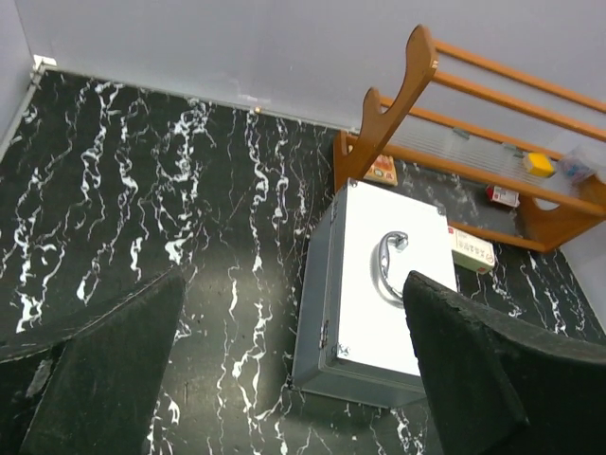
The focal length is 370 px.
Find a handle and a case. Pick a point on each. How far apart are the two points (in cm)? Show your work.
Handle: pixel (396, 237), depth ≈ 47.2 cm
Case: pixel (354, 355), depth ≈ 37.3 cm
Gap in the image plane ≈ 13.6 cm
Depth gap = 47.2 - 37.3 = 9.9 cm
Total distance = sqrt(gap in the image plane^2 + depth gap^2) = sqrt(13.6^2 + 9.9^2) = 16.8 cm
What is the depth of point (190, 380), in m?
0.459
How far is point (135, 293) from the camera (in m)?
0.110
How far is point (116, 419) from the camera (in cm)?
9.5
